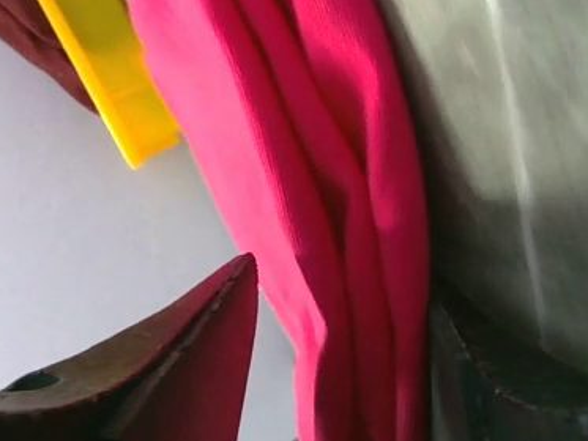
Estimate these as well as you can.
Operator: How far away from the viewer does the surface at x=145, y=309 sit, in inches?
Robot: 32.7 inches.
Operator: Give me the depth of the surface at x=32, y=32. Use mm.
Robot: 579 millimetres.
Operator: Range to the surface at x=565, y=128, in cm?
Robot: 7.2 centimetres.
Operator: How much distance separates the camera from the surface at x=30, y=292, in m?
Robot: 0.796 metres.
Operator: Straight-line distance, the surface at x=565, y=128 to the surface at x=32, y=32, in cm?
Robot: 59.6 centimetres.
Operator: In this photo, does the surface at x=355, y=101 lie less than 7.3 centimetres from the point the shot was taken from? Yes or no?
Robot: No.
